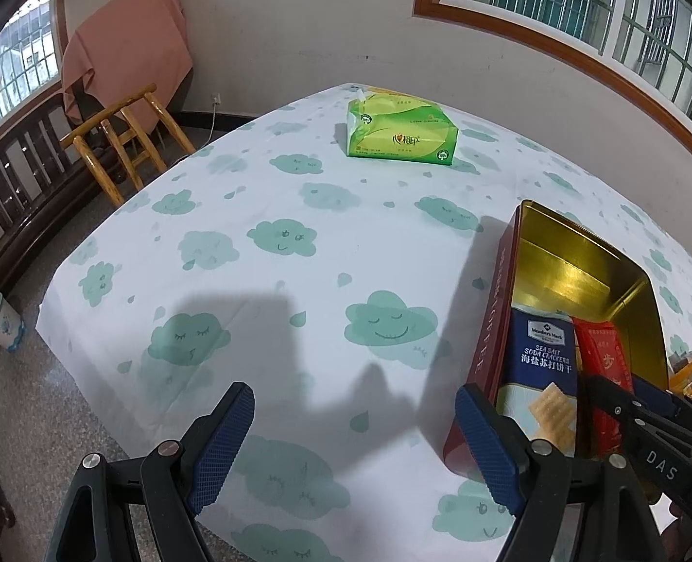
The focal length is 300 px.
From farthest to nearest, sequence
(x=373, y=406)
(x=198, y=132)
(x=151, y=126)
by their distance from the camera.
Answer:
(x=198, y=132) → (x=151, y=126) → (x=373, y=406)

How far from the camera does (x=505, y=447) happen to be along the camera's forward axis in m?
0.066

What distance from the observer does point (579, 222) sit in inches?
12.21

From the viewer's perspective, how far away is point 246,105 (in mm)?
1583

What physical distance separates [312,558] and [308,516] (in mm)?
27

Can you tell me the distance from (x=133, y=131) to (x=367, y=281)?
1.019 meters

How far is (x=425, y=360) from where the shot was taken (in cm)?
19.2

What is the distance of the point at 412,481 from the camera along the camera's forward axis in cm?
14.2

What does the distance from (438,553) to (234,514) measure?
122 millimetres

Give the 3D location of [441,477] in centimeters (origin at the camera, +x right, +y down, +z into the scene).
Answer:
(5.6, 11.5, 14.3)

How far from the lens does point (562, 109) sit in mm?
767

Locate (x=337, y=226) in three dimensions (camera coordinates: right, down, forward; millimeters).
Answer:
(-7, -50, 270)

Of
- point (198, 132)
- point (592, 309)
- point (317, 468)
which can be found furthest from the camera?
point (198, 132)

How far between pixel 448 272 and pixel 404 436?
0.139 m

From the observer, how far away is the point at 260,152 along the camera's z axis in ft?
1.182

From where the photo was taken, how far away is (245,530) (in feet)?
0.390

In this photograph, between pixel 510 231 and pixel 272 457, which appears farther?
pixel 510 231

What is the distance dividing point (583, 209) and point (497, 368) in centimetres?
37.4

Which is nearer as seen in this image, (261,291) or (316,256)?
(261,291)

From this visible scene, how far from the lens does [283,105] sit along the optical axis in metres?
1.463

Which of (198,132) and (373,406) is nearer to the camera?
(373,406)

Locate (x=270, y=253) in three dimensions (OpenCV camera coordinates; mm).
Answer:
(-64, -23, 247)

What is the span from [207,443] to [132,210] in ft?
1.126
